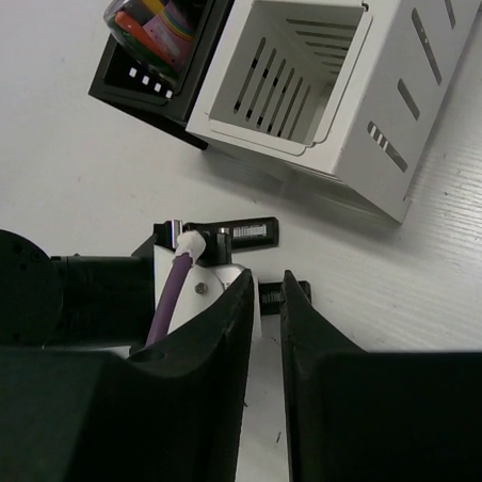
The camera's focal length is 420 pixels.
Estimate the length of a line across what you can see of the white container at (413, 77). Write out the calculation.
Physical size ≈ 14.9 cm
Edge pixels: (231, 13), (443, 95)
Apparent size = √((443 − 231)² + (95 − 13)²) = 227 px
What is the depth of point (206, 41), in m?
0.256
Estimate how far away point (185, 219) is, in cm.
41.7
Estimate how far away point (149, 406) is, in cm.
4.7
